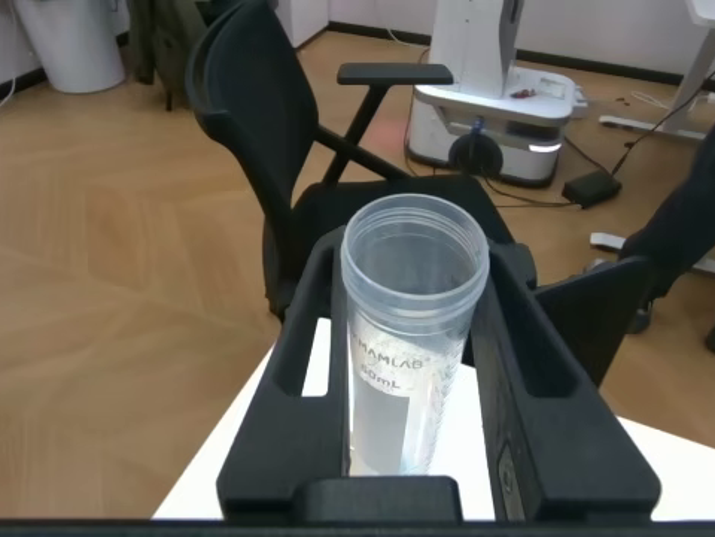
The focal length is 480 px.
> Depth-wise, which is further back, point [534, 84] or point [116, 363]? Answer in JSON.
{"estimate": "point [534, 84]"}
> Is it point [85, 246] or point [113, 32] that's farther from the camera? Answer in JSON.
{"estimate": "point [113, 32]"}
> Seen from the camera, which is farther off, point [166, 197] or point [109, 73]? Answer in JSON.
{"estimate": "point [109, 73]"}
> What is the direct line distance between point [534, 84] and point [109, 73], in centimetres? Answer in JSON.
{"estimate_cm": 196}
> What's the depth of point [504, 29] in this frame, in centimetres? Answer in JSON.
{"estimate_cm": 155}
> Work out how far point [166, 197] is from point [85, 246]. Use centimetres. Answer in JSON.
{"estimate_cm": 32}
